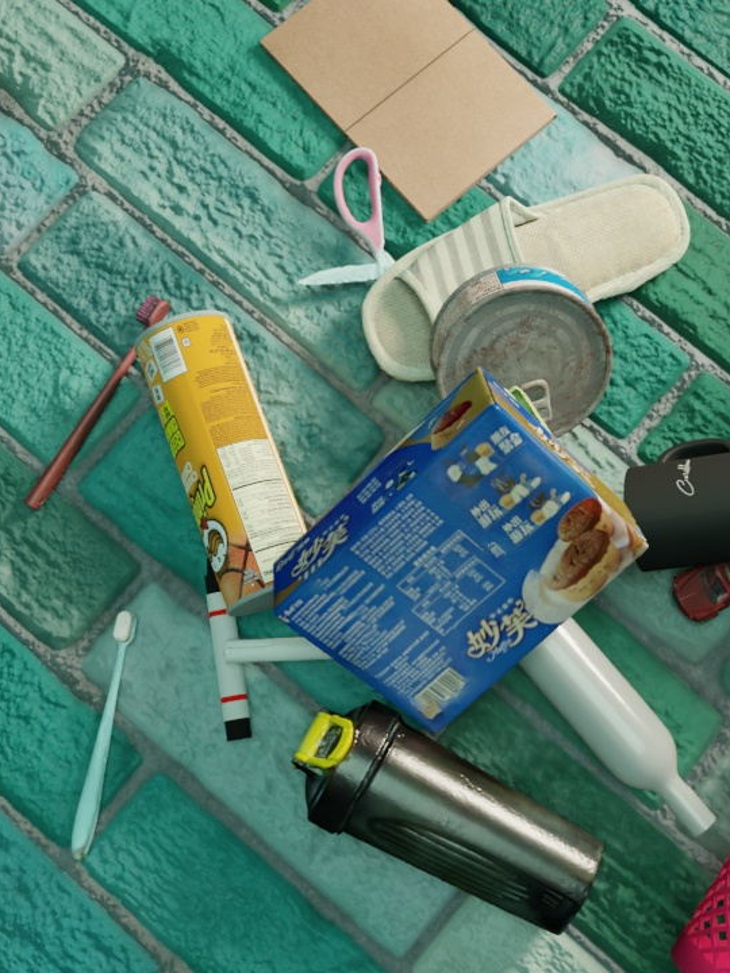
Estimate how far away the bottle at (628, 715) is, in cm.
89.7
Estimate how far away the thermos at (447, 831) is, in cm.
86.4
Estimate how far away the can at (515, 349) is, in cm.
91.4
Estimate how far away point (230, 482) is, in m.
0.881
